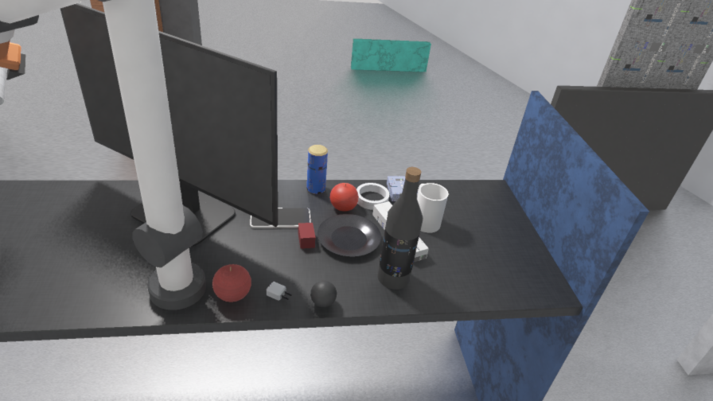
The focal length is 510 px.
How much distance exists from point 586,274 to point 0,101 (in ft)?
4.499

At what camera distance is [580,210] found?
116.9cm

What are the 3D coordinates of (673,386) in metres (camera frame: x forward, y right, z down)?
(1.897, 1.190, 0.698)

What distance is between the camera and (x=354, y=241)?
1.265m

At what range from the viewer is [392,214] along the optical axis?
105.1cm

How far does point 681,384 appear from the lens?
1.906 meters

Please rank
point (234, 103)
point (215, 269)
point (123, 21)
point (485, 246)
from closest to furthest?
1. point (123, 21)
2. point (234, 103)
3. point (215, 269)
4. point (485, 246)

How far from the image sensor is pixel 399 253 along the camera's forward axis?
3.563 ft

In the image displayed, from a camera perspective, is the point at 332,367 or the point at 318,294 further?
the point at 332,367

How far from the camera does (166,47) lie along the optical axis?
1.011 m

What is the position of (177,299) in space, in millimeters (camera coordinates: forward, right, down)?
(1034, -367, 203)

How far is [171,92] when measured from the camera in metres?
1.073

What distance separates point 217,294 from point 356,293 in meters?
0.301

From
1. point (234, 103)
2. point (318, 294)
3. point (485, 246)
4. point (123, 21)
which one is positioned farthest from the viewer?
point (485, 246)

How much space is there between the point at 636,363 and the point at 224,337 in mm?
1587

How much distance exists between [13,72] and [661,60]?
2.495 metres

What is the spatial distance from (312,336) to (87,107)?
112.5 centimetres

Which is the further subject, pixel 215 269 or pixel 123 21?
pixel 215 269

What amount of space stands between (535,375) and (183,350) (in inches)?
47.44

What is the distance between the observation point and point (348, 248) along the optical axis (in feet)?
4.075

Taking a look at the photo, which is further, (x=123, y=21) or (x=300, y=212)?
(x=300, y=212)

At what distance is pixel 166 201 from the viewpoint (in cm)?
91.2

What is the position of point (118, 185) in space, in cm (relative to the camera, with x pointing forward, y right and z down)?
(136.4, -64.1, -4.0)
